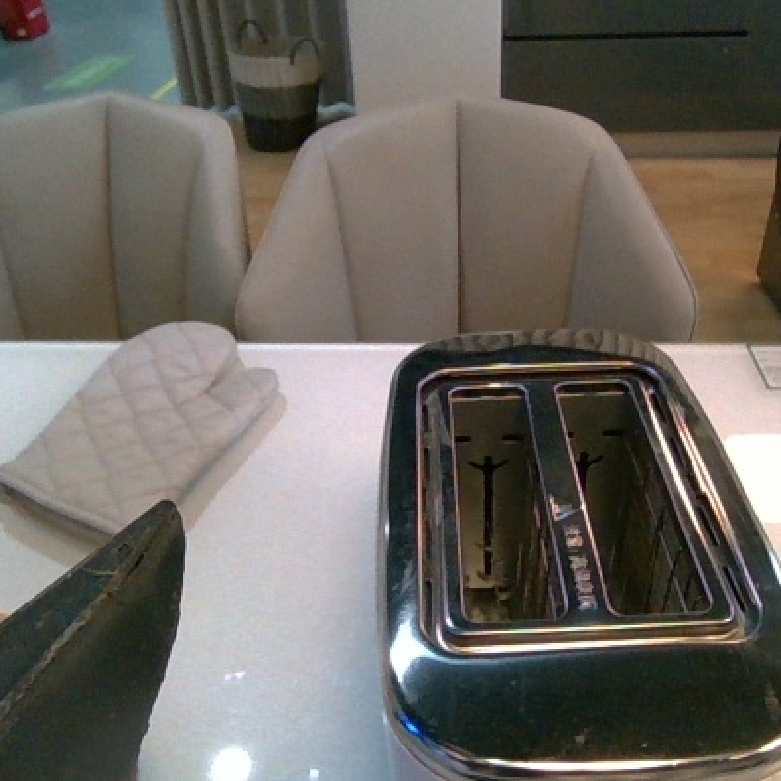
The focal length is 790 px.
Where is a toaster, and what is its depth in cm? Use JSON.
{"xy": [590, 549], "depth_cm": 30.7}
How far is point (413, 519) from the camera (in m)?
0.32
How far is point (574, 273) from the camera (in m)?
0.90
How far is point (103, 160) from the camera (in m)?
0.96
